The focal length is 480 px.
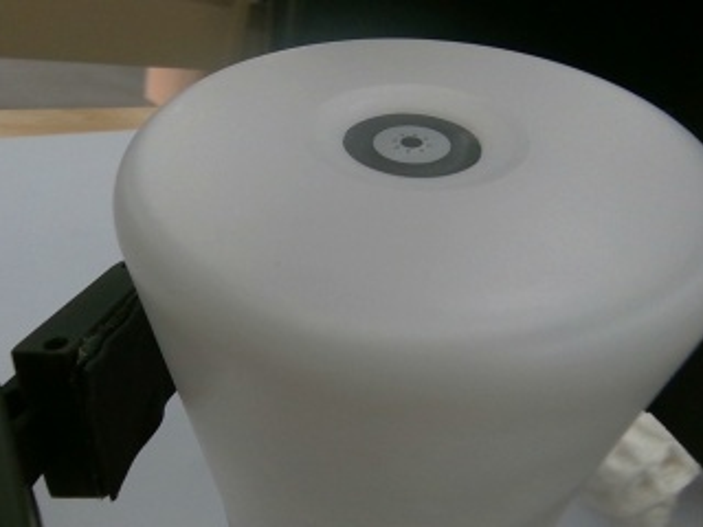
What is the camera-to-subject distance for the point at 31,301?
8.59 inches

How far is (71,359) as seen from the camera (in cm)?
6.5

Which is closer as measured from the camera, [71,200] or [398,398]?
[398,398]

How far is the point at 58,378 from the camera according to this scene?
0.065 m

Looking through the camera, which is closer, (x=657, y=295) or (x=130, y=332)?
(x=657, y=295)

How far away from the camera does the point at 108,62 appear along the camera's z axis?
1416 millimetres

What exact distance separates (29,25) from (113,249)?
1.340m

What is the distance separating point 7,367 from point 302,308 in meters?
0.195

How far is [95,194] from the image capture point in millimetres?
303

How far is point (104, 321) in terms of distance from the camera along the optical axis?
0.073 metres

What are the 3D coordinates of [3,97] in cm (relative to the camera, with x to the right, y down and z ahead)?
(-103.2, -49.2, 138.2)

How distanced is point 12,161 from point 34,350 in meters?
0.308

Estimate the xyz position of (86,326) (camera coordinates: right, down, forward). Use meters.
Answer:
(-0.040, 0.009, 0.071)

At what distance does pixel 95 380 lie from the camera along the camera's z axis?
0.220 feet

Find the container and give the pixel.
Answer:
(427,286)

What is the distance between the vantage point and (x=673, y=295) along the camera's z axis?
0.169 feet

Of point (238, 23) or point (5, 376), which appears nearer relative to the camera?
point (5, 376)

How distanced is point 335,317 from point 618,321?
3.0 cm
